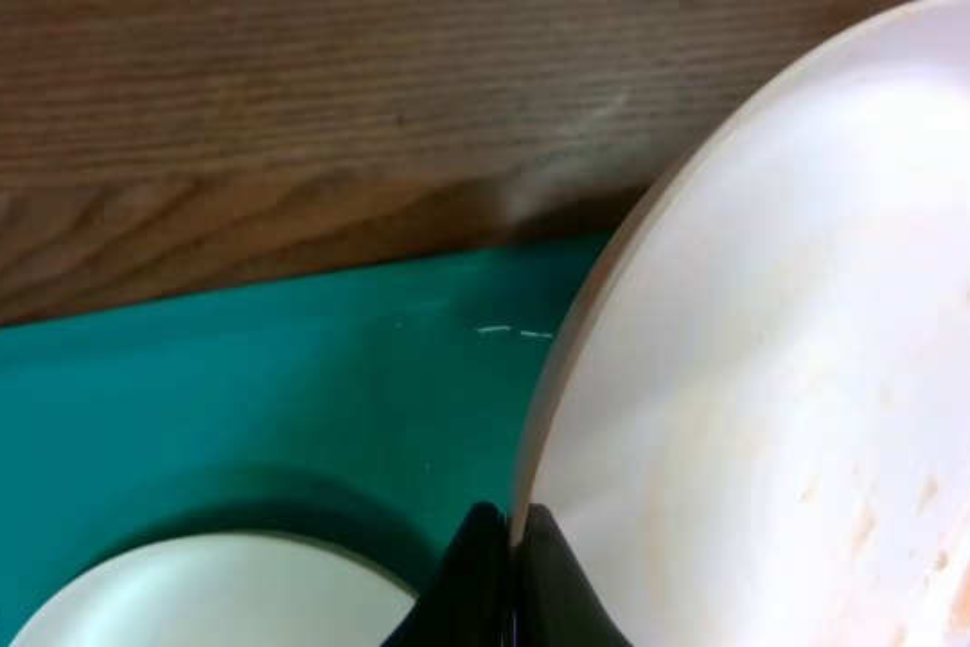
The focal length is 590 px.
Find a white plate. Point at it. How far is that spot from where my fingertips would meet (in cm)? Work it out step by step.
Where the fingertips would meet: at (503, 532), depth ≈ 9.5 cm
White plate: at (209, 590), depth ≈ 21.8 cm
Ahead = object depth - fingertip depth = 21.8 - 9.5 = 12.3 cm
Right of the fingertips ≈ -11.2 cm
Down from the fingertips ≈ 6.6 cm
Total distance = √(ahead² + right² + down²) = √(12.3² + (-11.2)² + 6.6²) = 17.9 cm
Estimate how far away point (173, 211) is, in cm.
20.6
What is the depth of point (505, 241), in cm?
21.0
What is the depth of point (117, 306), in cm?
21.0
